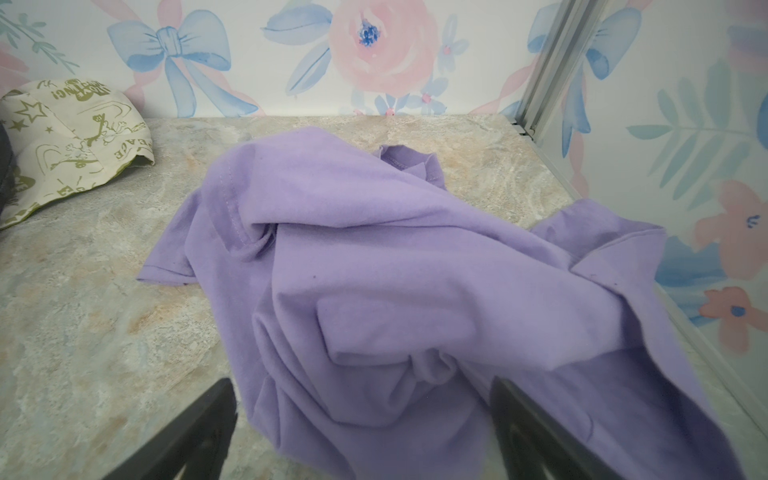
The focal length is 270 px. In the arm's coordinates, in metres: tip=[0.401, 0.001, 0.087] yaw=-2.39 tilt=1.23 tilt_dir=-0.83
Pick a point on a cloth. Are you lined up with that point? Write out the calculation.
Cloth: at (297, 205)
Where the gripper would land if lowered vertically: (360, 425)
Error right in the picture ≈ -0.036 m
Error up in the picture ≈ 0.091 m
Picture right, in the arm's axes = (cos(yaw), sin(yaw)) = (cos(-2.39), sin(-2.39)) = (-0.731, -0.683)
Picture up, in the arm's axes = (-sin(yaw), cos(yaw)) = (0.683, -0.731)
Move = error right × picture right + error up × picture up = -0.036 × (-0.731, -0.683) + 0.091 × (0.683, -0.731) = (0.088, -0.042) m
Goal = tip + move = (0.401, 0.001) + (0.088, -0.042) = (0.489, -0.041) m
Distance to move = √(0.088² + (-0.042)²) = 0.098 m
Lined up (within 0.02 m)? 0.098 ≥ 0.02, so no
